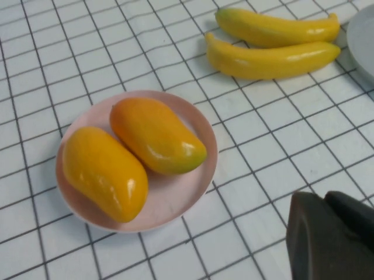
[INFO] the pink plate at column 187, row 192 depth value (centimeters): 38.3
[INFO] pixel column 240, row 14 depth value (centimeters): 48.7
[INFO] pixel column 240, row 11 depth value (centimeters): 48.9
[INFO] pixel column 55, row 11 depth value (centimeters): 56.8
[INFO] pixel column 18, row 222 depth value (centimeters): 37.9
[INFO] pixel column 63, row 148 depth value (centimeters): 40.4
